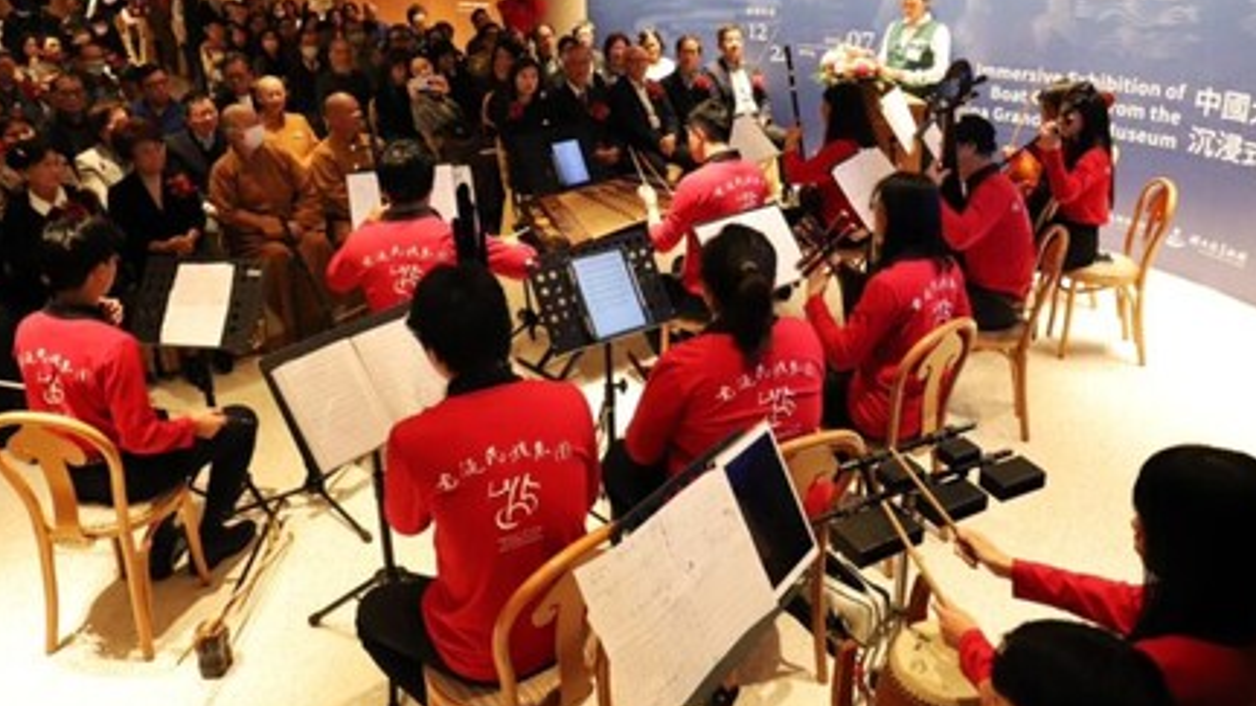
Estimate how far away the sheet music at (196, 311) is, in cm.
326.2
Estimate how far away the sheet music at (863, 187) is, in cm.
382.4
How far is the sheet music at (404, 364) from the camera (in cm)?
252.3
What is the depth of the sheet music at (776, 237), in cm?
342.8
